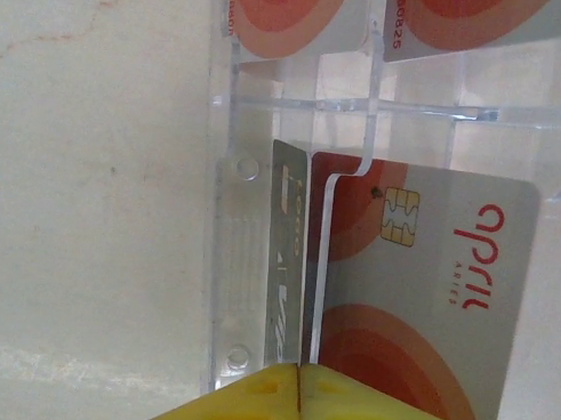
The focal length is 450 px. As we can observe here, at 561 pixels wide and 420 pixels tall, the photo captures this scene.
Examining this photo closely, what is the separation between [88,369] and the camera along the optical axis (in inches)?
5.49

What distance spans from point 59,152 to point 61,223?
2.0 centimetres

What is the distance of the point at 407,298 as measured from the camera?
0.087 m

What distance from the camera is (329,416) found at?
2.74 inches

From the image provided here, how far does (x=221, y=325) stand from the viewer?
141 mm

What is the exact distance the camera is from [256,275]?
0.137 metres

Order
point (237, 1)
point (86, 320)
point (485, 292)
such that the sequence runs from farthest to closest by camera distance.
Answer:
1. point (86, 320)
2. point (237, 1)
3. point (485, 292)

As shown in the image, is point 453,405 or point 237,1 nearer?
point 453,405

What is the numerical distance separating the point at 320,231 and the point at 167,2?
0.073 m

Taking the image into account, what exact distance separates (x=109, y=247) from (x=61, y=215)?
0.016 meters

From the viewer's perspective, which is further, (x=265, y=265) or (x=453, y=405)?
(x=265, y=265)

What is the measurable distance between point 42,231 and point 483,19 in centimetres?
12.2

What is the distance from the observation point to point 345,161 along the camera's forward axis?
0.098m

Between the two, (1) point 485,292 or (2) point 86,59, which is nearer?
(1) point 485,292

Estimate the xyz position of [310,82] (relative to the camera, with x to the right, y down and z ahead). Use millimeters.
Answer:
(8, -35, 126)

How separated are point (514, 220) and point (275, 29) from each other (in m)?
0.067

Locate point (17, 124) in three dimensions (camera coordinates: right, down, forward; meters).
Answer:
(-0.071, -0.023, 0.123)

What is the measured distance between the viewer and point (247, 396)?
0.246 feet

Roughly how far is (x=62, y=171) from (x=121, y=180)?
0.016 meters

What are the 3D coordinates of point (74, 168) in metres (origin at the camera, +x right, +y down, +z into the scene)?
(-0.057, -0.012, 0.127)

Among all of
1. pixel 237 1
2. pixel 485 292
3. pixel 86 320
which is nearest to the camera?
pixel 485 292

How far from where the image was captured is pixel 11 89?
121mm

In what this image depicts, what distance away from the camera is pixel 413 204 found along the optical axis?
86 millimetres
